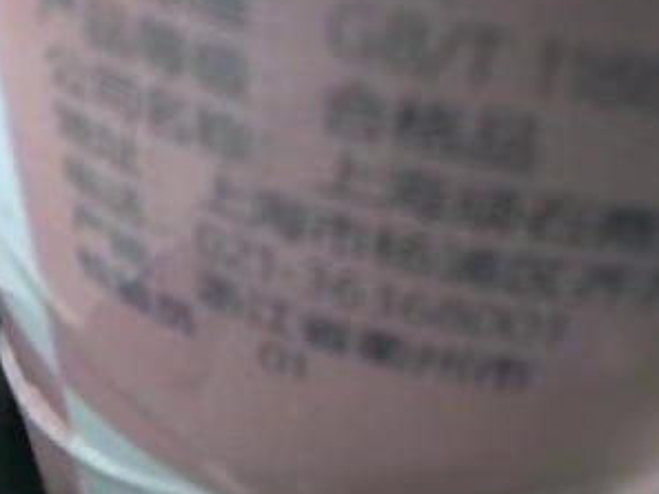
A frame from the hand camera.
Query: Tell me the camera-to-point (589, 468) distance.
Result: 5.6 centimeters.
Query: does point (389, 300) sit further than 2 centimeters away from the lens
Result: Yes.
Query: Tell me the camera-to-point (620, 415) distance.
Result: 5.4 centimeters.
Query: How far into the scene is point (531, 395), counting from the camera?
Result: 5.2 centimeters.
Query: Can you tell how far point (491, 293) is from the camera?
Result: 4.8 centimeters.
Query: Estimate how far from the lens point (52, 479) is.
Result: 6.2 centimeters.
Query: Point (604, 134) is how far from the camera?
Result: 4.3 centimeters.
